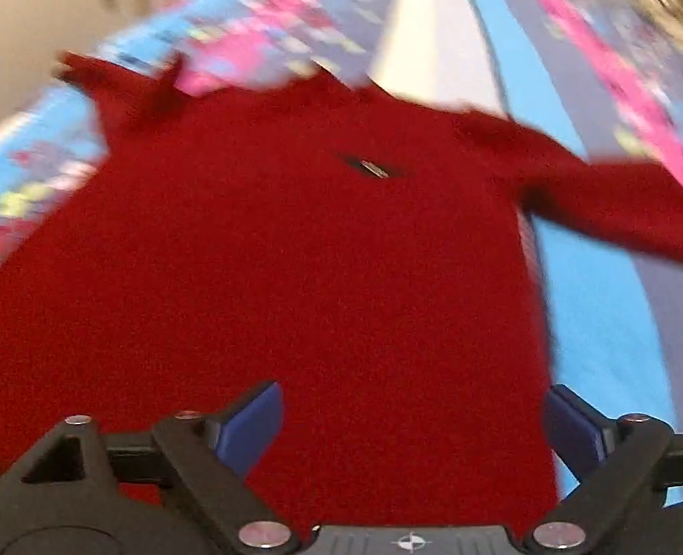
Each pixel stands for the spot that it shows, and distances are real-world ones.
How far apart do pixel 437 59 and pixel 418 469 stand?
746 mm

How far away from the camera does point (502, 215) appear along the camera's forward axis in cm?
45.5

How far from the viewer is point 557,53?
0.92 meters

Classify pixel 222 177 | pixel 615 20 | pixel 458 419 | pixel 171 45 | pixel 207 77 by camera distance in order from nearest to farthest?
pixel 458 419 < pixel 222 177 < pixel 207 77 < pixel 171 45 < pixel 615 20

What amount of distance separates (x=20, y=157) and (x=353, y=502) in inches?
25.05

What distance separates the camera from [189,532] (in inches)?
2.32

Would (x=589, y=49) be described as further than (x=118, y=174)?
Yes

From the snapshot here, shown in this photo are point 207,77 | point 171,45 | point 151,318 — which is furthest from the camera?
point 171,45

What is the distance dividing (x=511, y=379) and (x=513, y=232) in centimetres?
15.8

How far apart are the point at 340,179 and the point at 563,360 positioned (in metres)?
0.28

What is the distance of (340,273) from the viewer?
41.6 cm

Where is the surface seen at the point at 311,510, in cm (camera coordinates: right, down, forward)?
(-2.1, 14.0, 27.9)

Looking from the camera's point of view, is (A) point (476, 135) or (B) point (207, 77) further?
(B) point (207, 77)

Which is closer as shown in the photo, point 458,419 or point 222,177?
point 458,419

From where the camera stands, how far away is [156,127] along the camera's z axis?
1.946ft

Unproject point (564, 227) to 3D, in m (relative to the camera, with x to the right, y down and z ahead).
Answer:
(0.226, -0.051, 0.473)

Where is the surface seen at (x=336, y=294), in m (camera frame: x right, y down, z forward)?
(-0.004, 0.014, 0.400)

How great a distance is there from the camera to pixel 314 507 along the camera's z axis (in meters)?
0.28

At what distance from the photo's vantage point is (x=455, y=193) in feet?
1.57

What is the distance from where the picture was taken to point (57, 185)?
21.16 inches

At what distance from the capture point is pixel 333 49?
84.6 cm

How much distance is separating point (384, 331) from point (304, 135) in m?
0.29

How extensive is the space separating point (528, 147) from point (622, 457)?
53.5 centimetres
